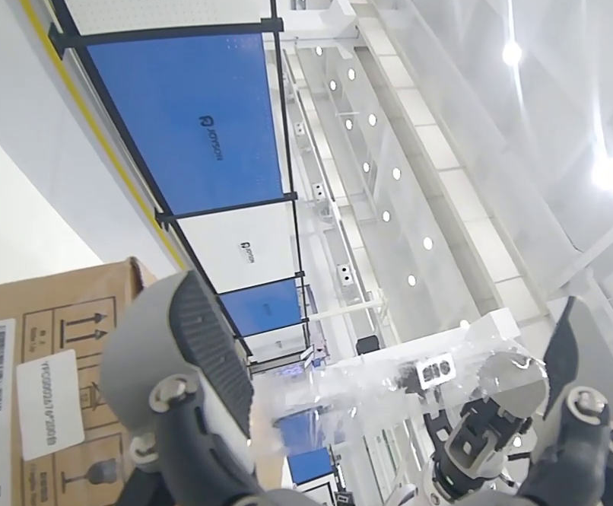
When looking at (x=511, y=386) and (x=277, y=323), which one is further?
(x=277, y=323)

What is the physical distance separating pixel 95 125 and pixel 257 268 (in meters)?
2.162

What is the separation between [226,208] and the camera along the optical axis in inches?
133.46

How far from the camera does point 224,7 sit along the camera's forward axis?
210.9 centimetres

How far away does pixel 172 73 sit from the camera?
92.94 inches

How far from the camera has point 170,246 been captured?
3.461 meters

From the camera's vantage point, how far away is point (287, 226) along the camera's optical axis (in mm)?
3760

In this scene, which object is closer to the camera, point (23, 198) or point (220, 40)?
point (23, 198)

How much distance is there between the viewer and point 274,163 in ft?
10.045

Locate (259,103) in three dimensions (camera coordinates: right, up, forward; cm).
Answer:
(-30.4, 99.7, 261.9)

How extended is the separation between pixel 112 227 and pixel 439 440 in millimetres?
2472

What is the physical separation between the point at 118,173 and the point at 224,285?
197.5cm

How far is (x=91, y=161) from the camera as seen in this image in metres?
2.317

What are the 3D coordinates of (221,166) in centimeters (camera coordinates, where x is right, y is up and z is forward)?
(-62.9, 65.5, 299.8)

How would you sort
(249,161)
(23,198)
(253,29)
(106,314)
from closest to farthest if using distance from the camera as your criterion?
(106,314) → (23,198) → (253,29) → (249,161)

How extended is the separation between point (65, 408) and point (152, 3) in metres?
2.358

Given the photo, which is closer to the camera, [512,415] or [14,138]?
[512,415]

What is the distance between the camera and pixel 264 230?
12.233 ft

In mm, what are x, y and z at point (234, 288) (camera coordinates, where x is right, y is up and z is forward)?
(-823, -422, 4493)

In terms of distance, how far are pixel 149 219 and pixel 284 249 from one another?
1.392 m

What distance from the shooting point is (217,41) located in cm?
224.7

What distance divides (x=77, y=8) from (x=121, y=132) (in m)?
0.728

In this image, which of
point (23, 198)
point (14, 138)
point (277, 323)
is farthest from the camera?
point (277, 323)
